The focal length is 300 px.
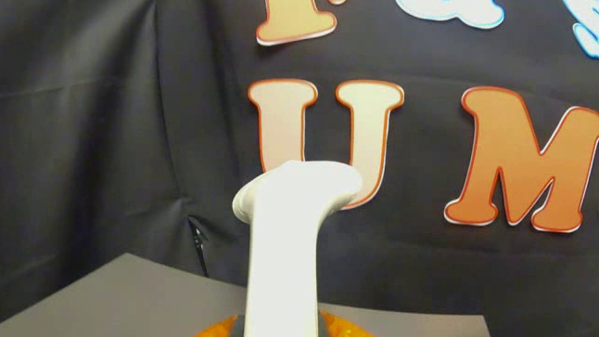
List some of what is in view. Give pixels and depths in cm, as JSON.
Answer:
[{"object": "garment steamer", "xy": [284, 291], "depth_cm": 11.5}, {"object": "grey table", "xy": [112, 320], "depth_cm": 25.0}]

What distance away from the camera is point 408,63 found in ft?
1.878

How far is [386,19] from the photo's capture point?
0.570 m

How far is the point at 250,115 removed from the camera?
0.752 meters

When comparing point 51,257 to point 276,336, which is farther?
point 51,257

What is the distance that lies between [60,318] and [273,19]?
0.786m

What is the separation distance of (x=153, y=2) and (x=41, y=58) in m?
0.451

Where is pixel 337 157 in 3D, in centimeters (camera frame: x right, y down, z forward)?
(8.6, -2.9, 67.5)

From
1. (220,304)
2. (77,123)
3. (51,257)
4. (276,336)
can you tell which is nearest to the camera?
(276,336)

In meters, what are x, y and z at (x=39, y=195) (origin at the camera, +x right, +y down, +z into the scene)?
(-0.538, 0.050, 0.459)

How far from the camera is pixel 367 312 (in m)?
0.311

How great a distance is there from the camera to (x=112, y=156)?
656 mm

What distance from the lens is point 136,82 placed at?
72.2 cm

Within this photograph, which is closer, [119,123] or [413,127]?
[413,127]

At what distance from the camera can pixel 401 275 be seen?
2.176 feet

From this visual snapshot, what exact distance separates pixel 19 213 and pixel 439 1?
1016mm

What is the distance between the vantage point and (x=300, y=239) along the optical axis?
0.471ft

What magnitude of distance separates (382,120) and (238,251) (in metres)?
0.591
